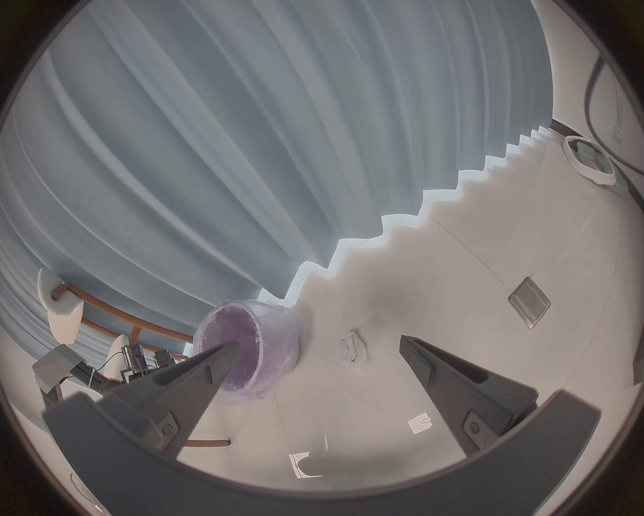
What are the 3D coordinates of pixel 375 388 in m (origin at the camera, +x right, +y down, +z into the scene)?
(0.146, 0.350, 0.393)

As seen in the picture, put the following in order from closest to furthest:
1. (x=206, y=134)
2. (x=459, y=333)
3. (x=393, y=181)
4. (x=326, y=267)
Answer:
(x=206, y=134) < (x=459, y=333) < (x=393, y=181) < (x=326, y=267)

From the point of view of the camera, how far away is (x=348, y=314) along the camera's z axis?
1.804 ft

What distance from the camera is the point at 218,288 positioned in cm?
57.0

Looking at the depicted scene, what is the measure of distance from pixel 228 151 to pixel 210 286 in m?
0.446

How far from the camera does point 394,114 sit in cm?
34.0

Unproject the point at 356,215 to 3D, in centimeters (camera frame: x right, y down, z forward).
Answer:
(11.6, -14.3, 55.5)

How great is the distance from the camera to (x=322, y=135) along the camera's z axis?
350 mm

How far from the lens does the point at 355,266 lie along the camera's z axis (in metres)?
0.641

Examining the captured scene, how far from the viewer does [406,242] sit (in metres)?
0.593

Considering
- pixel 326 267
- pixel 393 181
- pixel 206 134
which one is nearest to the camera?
pixel 206 134

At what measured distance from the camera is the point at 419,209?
0.585m

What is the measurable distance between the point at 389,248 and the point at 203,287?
67.7 centimetres

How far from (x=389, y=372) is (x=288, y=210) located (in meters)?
0.511

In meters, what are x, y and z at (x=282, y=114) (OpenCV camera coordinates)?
(-0.089, -0.328, 0.319)

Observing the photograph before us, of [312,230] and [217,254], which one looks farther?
[312,230]

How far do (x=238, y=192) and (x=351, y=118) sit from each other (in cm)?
34.4

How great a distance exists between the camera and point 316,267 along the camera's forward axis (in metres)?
0.722

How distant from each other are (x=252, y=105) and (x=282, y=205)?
0.247 m

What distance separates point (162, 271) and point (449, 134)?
3.332ft

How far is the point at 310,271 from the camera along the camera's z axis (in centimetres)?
72.6

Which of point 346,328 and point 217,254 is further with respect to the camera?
point 346,328

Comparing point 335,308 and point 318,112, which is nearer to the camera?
point 318,112
